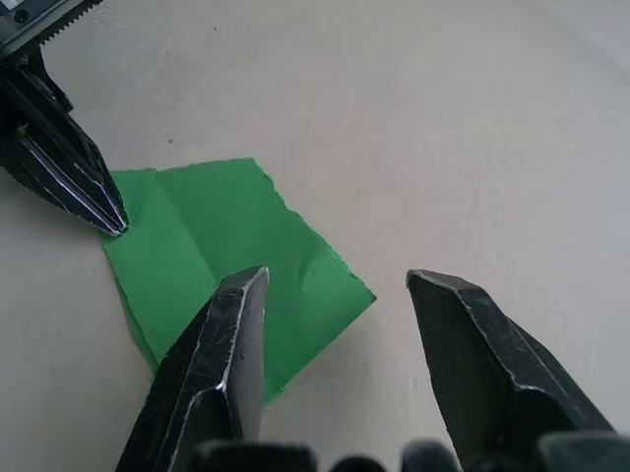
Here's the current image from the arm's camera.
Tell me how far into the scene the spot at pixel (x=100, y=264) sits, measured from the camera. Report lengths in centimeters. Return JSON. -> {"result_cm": 16.0}
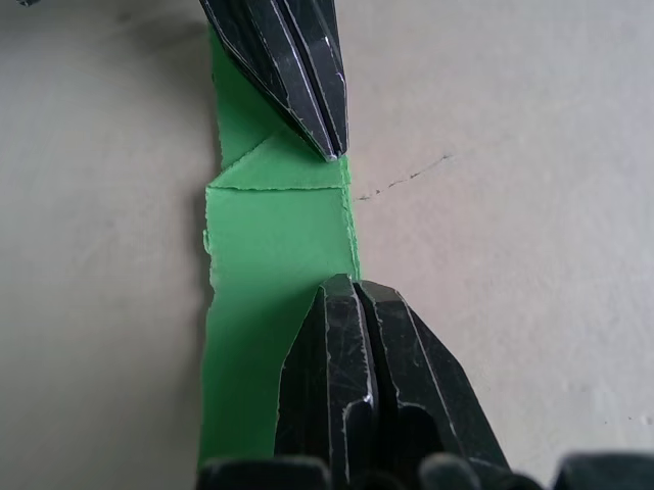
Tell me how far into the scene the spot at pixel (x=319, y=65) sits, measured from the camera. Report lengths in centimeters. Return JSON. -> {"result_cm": 10.0}
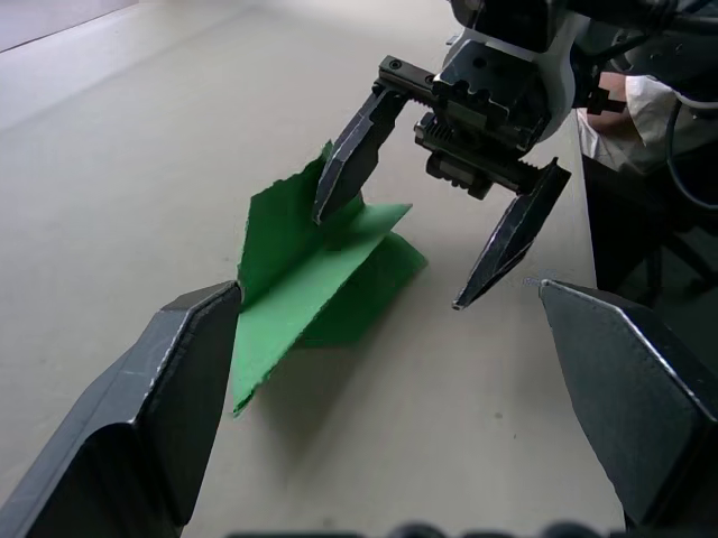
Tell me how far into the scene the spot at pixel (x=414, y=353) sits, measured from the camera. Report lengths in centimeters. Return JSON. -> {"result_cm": 20.9}
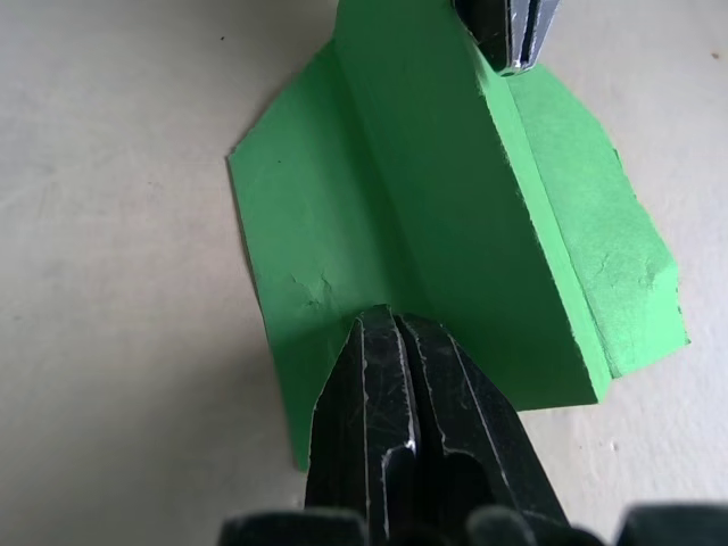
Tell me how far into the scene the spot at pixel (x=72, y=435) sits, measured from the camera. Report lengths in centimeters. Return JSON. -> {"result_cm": 8.1}
